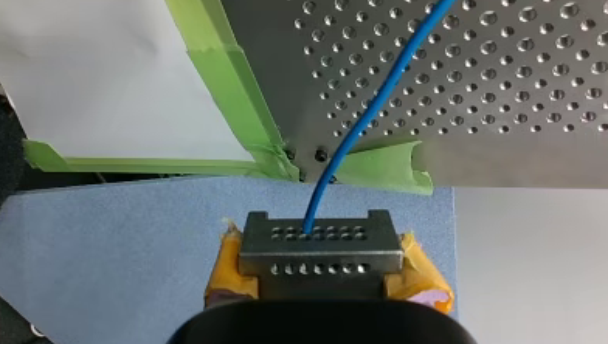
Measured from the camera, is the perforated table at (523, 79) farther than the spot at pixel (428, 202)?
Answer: no
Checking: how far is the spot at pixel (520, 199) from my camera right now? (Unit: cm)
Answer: 43.1 cm
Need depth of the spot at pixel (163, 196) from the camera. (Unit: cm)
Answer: 50.9 cm
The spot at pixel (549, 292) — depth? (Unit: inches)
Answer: 21.8 in
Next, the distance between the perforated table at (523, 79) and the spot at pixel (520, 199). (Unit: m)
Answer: 0.177 m
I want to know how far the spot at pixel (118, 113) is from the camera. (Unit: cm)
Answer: 42.8 cm
